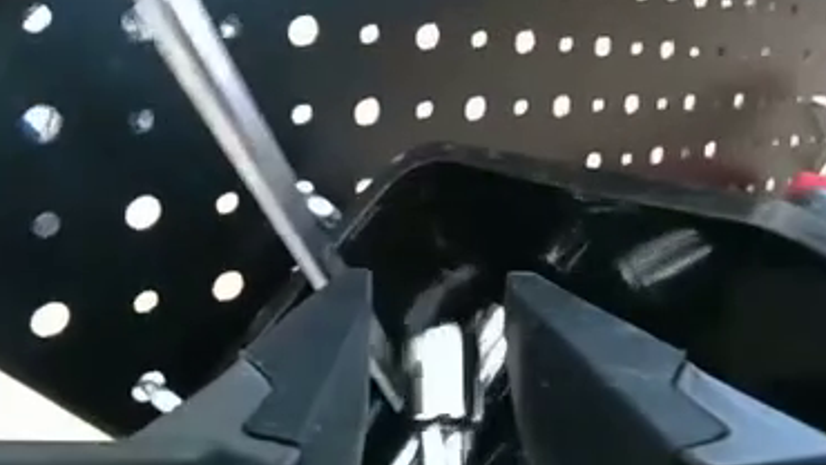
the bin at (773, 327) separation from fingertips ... 2.0 in
